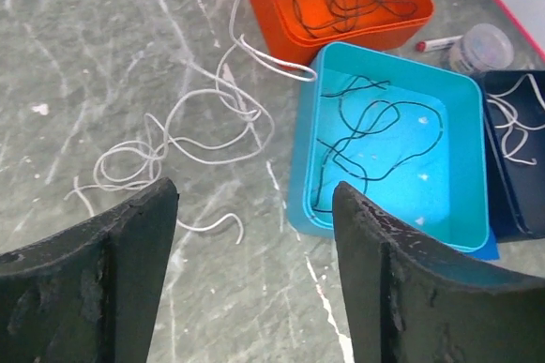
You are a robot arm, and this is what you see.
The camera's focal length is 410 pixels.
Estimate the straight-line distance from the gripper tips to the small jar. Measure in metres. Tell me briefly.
Close to 0.413 meters.
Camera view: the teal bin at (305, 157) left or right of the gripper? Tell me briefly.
The teal bin at (305, 157)? right.
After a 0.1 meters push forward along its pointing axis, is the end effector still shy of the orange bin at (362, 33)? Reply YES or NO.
YES
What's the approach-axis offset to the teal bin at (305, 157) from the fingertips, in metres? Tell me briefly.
Around 0.142 meters to go.
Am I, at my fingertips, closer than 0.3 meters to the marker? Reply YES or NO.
NO
